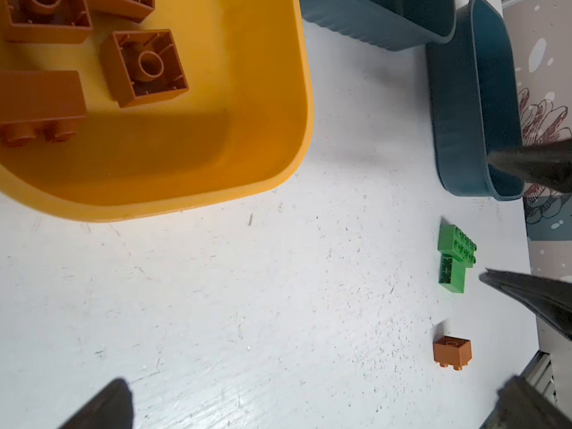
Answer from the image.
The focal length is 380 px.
Should you shift left or right to be lined up with the green brick at pixel [453, 270]?
Answer:
Right!
In image terms, is the yellow tub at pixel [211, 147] left of the end effector?
Answer:
yes
fingertips to the yellow tub, forward component along the tool axis only? I need it in cm.
Answer:
About 16.5 centimeters along the axis.
How far ahead of the fingertips, along the approach axis, is the green brick at pixel [453, 270]? I need it in cm.
Answer:
That'd be 30.4 centimeters.
